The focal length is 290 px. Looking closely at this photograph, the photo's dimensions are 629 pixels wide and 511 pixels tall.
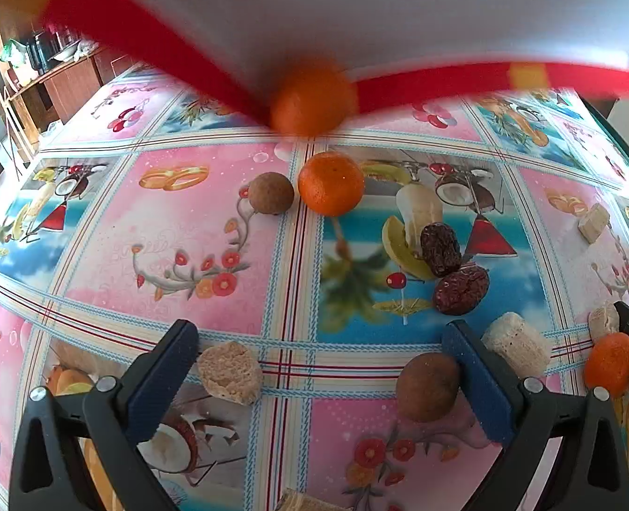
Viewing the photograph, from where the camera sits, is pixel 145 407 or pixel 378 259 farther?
pixel 378 259

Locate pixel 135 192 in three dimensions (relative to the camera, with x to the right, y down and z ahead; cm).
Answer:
(-11.7, -4.0, 15.8)

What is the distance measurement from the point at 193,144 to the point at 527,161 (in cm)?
25.9

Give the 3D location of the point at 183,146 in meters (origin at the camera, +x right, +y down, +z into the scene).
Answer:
(-0.095, -0.078, 0.182)

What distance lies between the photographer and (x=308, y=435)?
90 millimetres

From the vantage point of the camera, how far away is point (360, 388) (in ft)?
0.326

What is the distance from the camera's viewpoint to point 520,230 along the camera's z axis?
13.8cm

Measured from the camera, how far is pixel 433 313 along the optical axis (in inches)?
4.52

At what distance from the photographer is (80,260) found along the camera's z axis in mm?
130

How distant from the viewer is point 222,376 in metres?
0.090

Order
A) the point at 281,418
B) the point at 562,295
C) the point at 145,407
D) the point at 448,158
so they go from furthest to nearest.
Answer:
the point at 448,158 → the point at 562,295 → the point at 281,418 → the point at 145,407

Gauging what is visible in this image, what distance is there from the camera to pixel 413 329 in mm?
112

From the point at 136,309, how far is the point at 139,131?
17.0 cm

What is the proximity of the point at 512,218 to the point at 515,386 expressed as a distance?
11.9 cm

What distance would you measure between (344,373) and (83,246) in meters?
0.164

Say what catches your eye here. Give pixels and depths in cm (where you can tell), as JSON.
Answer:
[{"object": "tabletop", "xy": [210, 224], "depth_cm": 14.2}, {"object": "brown round fruit", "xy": [426, 386], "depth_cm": 8.1}, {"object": "tangerine", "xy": [331, 183], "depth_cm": 12.7}, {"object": "beige snack chunk", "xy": [228, 371], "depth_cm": 9.1}, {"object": "kitchen counter", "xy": [63, 68]}]

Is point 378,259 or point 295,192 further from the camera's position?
point 295,192

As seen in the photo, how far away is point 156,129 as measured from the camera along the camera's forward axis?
198 mm
